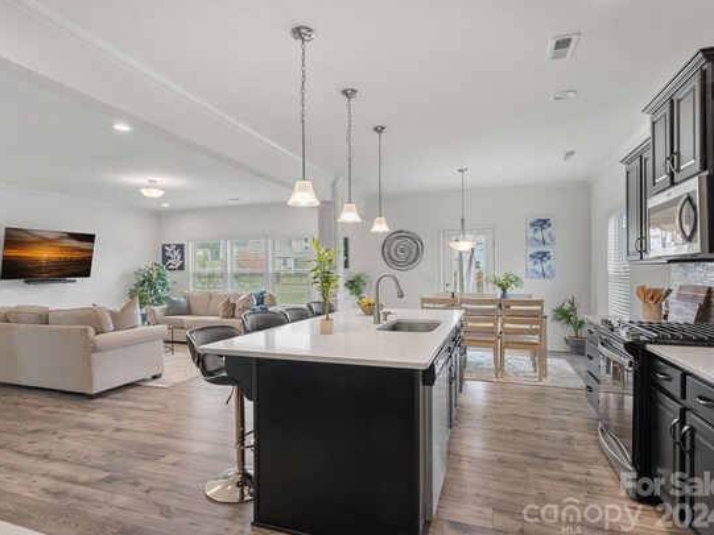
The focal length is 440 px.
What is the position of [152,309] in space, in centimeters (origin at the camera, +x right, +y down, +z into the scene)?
(-385, 78, 812)

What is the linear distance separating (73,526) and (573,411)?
3936mm

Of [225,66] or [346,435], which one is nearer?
[346,435]

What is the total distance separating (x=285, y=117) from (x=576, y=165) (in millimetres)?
4106

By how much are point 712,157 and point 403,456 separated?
7.26 feet

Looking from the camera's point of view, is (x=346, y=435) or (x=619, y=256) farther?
(x=619, y=256)

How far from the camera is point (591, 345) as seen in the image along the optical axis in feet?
12.1

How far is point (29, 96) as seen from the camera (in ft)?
11.1

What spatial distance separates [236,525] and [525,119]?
396cm

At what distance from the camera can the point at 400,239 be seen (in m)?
8.12

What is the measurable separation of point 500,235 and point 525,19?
5.33 m

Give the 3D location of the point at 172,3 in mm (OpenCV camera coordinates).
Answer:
(-951, -1359, 2230)

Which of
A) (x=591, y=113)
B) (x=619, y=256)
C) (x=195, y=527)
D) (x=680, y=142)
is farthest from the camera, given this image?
(x=619, y=256)

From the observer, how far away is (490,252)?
7616mm

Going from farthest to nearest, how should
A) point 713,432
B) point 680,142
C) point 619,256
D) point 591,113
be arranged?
point 619,256 → point 591,113 → point 680,142 → point 713,432

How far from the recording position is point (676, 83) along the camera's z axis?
270cm

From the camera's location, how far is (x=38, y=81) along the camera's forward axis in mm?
2292

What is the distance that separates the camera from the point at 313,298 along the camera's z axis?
29.1ft

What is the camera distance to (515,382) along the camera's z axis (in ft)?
16.9

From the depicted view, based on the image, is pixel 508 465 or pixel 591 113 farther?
pixel 591 113

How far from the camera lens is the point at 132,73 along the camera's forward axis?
282cm

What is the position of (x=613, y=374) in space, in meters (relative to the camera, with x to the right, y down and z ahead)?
(1.67, 0.70, 2.99)

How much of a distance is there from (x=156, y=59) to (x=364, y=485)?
2.79m
